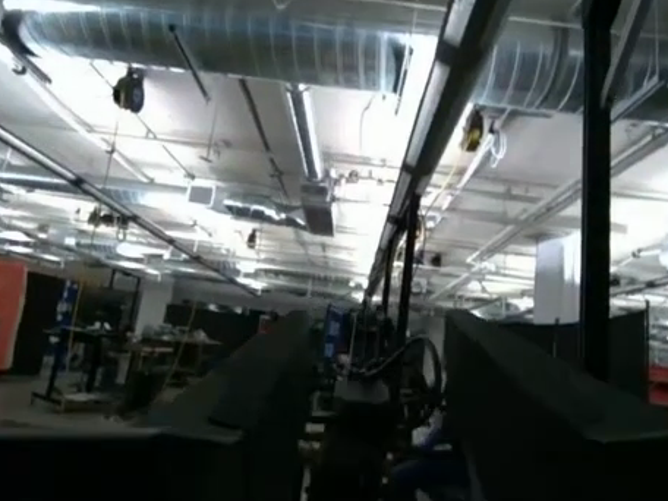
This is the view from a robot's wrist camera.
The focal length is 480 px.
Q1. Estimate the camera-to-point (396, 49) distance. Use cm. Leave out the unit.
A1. 197

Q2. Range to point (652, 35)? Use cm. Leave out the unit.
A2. 188

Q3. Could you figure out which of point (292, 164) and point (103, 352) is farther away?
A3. point (103, 352)

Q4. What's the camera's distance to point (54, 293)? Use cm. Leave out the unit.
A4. 534

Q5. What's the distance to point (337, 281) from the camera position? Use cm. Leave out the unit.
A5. 527

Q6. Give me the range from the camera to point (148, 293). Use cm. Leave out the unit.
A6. 534

